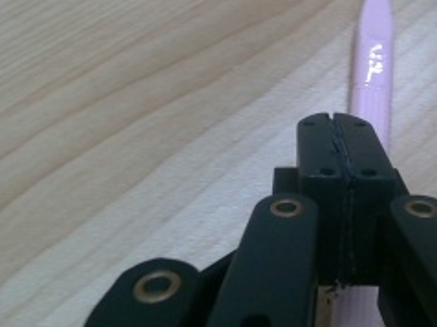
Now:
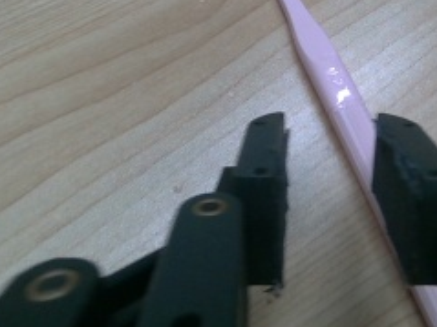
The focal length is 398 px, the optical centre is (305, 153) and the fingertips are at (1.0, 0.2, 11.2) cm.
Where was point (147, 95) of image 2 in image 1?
[249, 78]
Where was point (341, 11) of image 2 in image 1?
out of view
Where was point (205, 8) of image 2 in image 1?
out of view
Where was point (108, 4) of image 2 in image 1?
out of view
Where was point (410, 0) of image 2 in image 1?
out of view
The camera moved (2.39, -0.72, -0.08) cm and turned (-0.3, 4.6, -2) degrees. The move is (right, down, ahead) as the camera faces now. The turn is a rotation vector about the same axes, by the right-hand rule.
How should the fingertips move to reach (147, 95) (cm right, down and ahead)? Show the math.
Same point in image 1: (249, 78)
Lens distortion: small
Without the rotation = (249, 78) rotated by (0.3, -4.6, 2) degrees = (219, 72)
Shift in x = 219 - 147 = 72 px
Pixels from centre = 219 - 305 = -86 px
Depth = (focal length × move right - pixels from centre × move ahead) / shift = (398 × 2.39 - (-86) × (-0.08)) / 72 = (951.22 - 6.88) / 72 = 944.34 / 72 = 13.1 cm
Right of the camera = (x - centre x) × depth / focal length = (147 - 305) × 13.1 / 398 = -5.2 cm
Down from the camera = (y - centre y) × depth / focal length = (95 - 153) × 13.1 / 398 = -1.9 cm
Offset = (right, down, depth) - fingertips = (-5.2, -1.9, 13.1) - (1.0, 0.2, 11.2) = (-6.2, -2.1, 1.9) cm
Between the fingers? no
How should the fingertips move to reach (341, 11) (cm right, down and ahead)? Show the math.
Same point in image 1: out of view, so can't triangulate
Depth by eye ≈ 15.1 cm
Right of the camera = (x - centre x) × depth / focal length = (341 - 305) × 15.1 / 398 = 1.4 cm
Down from the camera = (y - centre y) × depth / focal length = (11 - 153) × 15.1 / 398 = -5.4 cm
Offset = (right, down, depth) - fingertips = (1.4, -5.4, 15.1) - (1.0, 0.2, 11.2) = (0.4, -5.6, 3.9) cm
Between the fingers? no
